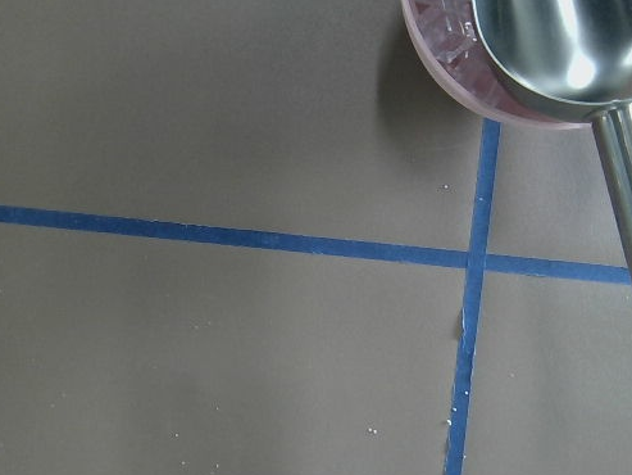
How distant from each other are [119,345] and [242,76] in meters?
0.171

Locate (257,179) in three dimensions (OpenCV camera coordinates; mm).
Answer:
(-34, -34, 345)

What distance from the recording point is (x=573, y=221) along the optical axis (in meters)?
0.340

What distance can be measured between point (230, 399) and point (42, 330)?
4.56 inches

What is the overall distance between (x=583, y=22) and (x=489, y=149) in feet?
0.321

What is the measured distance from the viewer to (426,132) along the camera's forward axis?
343 mm

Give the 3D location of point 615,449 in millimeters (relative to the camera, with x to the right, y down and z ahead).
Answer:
(176, 125, 338)

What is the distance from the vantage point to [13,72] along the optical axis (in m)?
0.350

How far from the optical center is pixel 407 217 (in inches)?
13.49

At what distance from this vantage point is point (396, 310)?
1.122 feet

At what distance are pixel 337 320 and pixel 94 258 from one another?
5.73 inches

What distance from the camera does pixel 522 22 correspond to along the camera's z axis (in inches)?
10.06

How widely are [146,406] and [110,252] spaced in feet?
0.302

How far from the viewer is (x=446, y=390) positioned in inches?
13.41

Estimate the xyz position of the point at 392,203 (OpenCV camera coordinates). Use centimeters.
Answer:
(4.5, -2.0, 34.3)

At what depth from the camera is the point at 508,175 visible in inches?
13.44

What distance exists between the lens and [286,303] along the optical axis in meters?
0.344

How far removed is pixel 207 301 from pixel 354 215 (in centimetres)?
9.9
